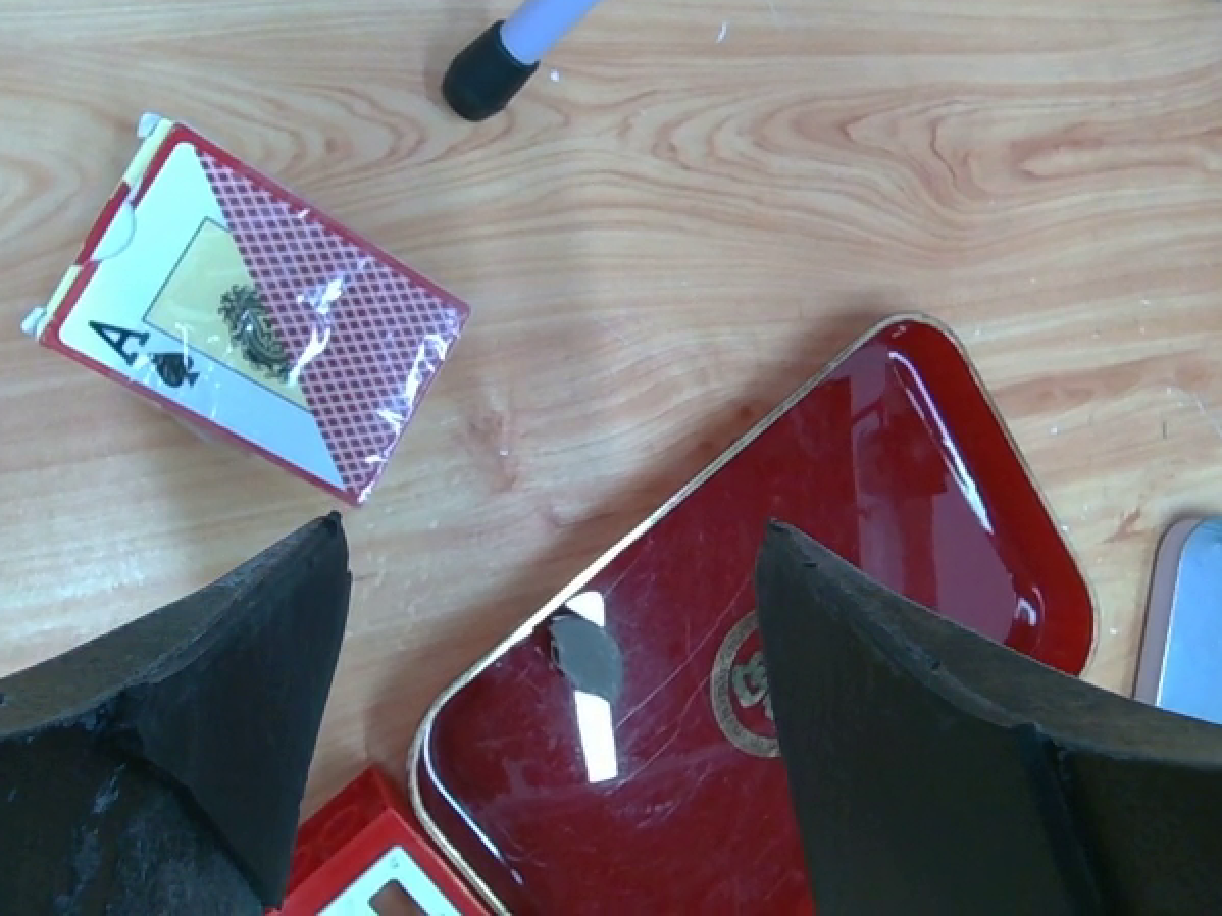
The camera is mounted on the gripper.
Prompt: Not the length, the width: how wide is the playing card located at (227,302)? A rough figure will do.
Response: About 0.06 m.

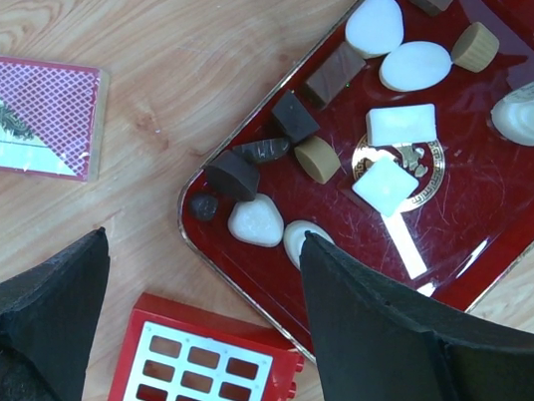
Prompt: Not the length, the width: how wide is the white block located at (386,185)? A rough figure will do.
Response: About 0.03 m.

